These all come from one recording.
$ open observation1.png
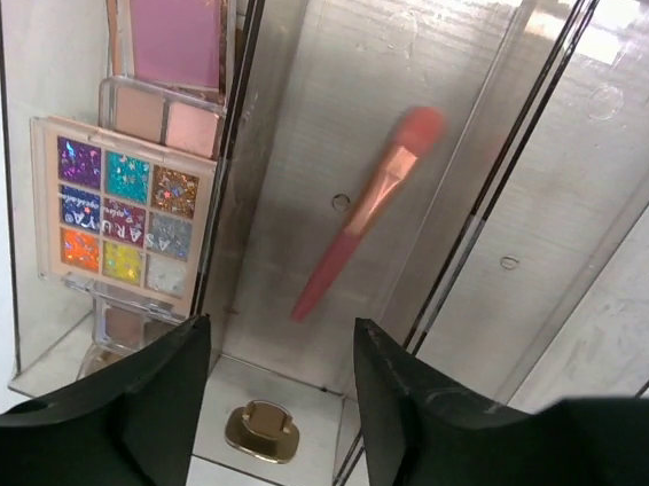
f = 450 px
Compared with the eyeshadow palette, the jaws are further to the right in the image.
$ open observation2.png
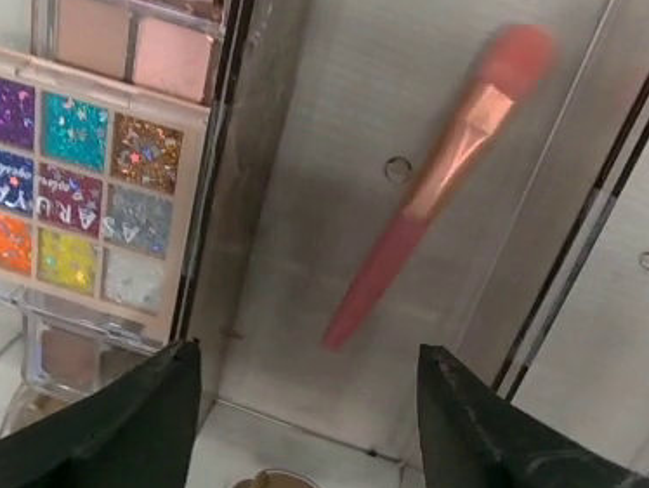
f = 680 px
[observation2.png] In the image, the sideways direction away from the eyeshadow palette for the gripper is right.
